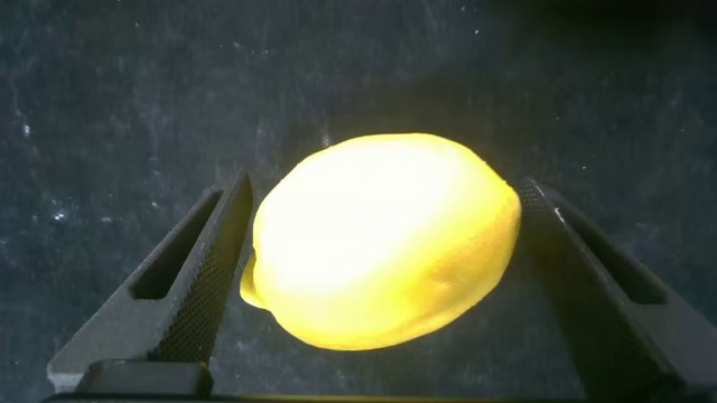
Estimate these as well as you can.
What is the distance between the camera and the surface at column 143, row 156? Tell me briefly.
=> Estimated at 144 mm.
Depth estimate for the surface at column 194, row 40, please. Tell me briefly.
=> It's roughly 134 mm from the lens.
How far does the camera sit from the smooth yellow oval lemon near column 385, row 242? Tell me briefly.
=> Roughly 92 mm from the viewpoint.
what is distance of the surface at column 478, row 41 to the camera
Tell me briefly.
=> Looks like 129 mm.
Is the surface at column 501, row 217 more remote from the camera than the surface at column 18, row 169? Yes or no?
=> no
